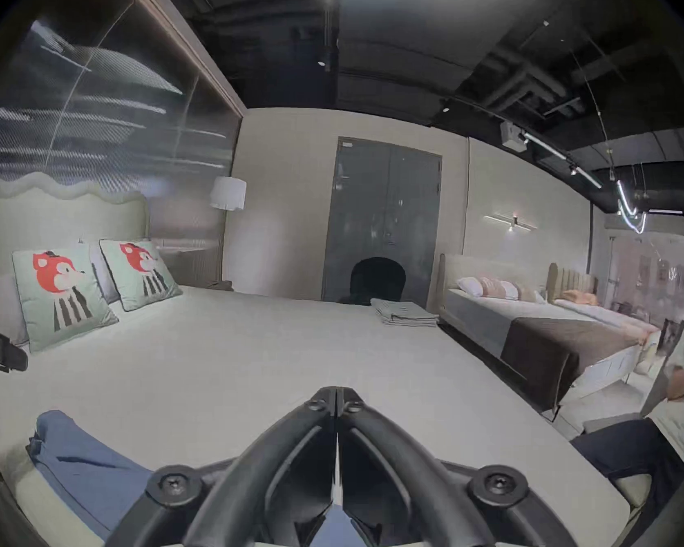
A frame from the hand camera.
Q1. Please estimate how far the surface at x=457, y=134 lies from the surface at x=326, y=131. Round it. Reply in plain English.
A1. distance from the surface at x=457, y=134 to the surface at x=326, y=131 is roughly 191 centimeters

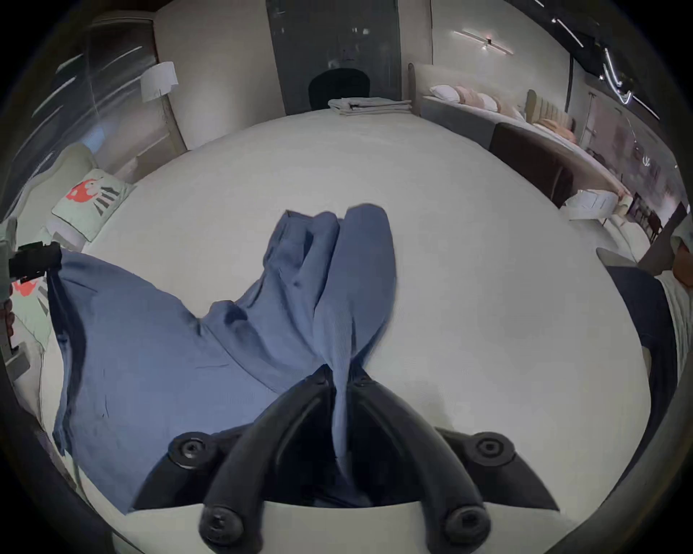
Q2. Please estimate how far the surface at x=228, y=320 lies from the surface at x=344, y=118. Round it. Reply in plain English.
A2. distance from the surface at x=228, y=320 to the surface at x=344, y=118 is roughly 76 centimeters

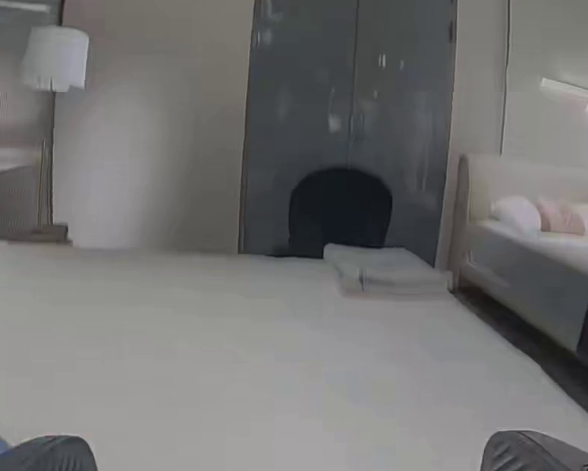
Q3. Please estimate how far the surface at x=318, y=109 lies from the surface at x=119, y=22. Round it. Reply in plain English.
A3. distance from the surface at x=318, y=109 to the surface at x=119, y=22 is roughly 152 centimeters

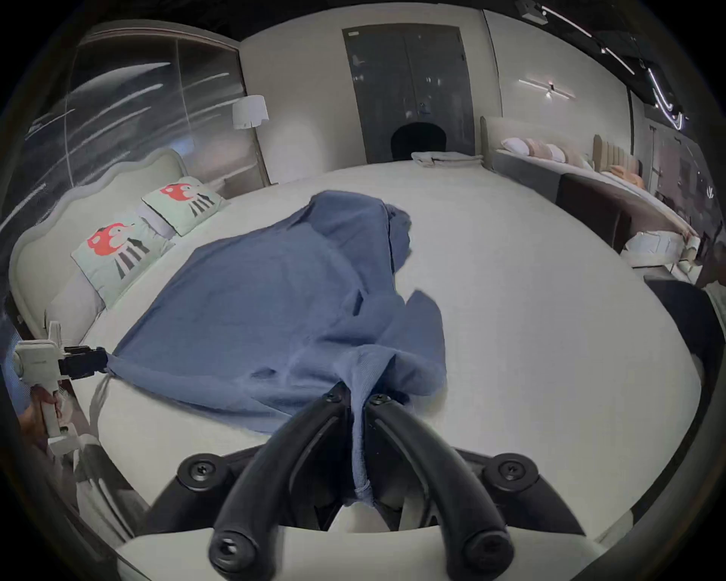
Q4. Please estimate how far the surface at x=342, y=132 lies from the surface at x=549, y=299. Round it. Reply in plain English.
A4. distance from the surface at x=342, y=132 to the surface at x=549, y=299 is roughly 284 centimeters

